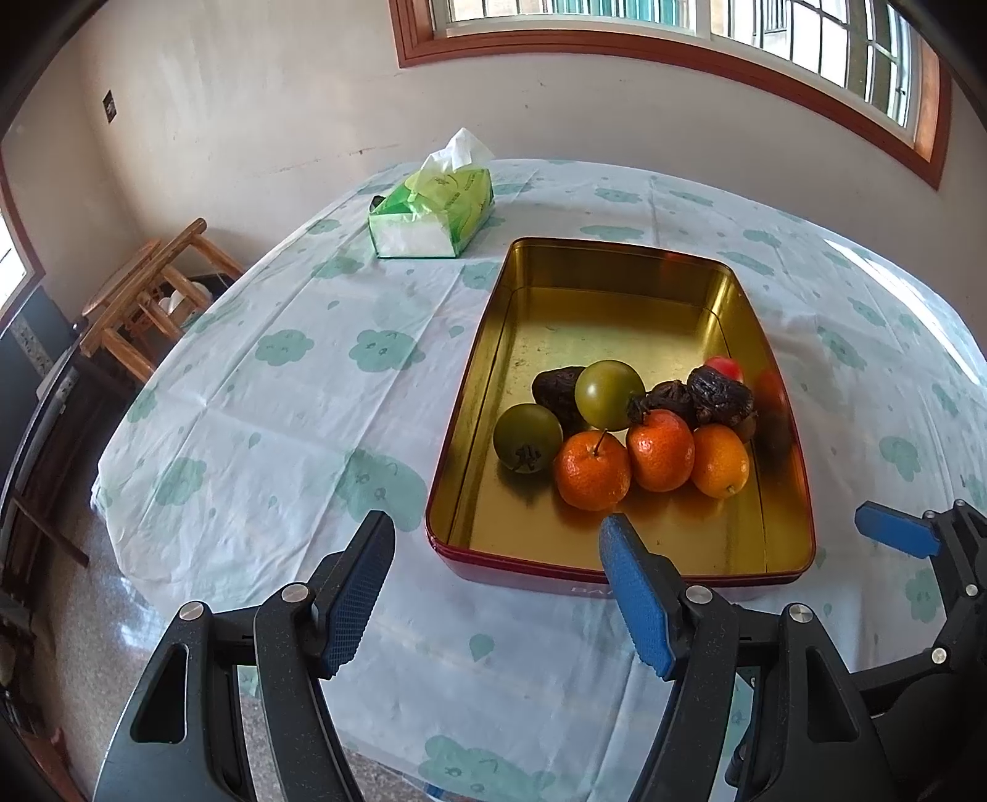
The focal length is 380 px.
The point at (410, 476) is 0.000 m above the table.
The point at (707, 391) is 0.045 m above the table.
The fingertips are 0.061 m off the table.
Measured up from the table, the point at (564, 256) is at 0.035 m.
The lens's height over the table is 0.187 m.
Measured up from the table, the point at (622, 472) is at 0.029 m.
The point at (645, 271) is 0.028 m above the table.
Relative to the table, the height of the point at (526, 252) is 0.038 m.
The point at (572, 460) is 0.030 m above the table.
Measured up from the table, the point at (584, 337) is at 0.000 m.
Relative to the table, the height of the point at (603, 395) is 0.049 m.
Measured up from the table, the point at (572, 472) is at 0.028 m.
